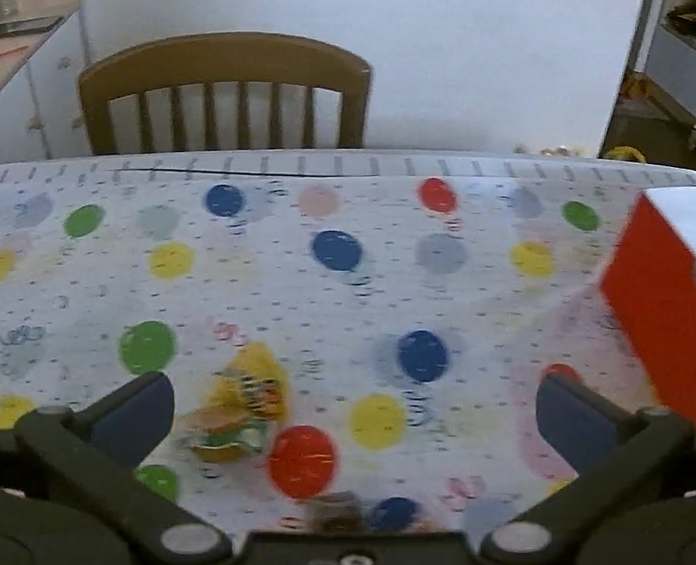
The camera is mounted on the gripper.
<question>Which one's nearer, the spot at 492,275 or the spot at 679,57? Return JSON.</question>
<answer>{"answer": "spot at 492,275"}</answer>
<question>Need depth of the spot at 469,335 from the camera. Measure in cm. Return JSON.</question>
<answer>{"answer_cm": 42.2}</answer>
<question>camera to the spot at 694,75 distance pls
Measure in cm. Return JSON.</question>
<answer>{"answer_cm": 228.5}</answer>
<question>From the camera, how far is the spot at 578,165? Measure in cm. Return JSON.</question>
<answer>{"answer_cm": 61.3}</answer>
<question>Report the depth value at the spot at 7,321. Measure in cm. Return JSON.</question>
<answer>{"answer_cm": 39.7}</answer>
<question>camera to the spot at 655,65 distance pls
Measure in cm. Return JSON.</question>
<answer>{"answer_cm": 257.9}</answer>
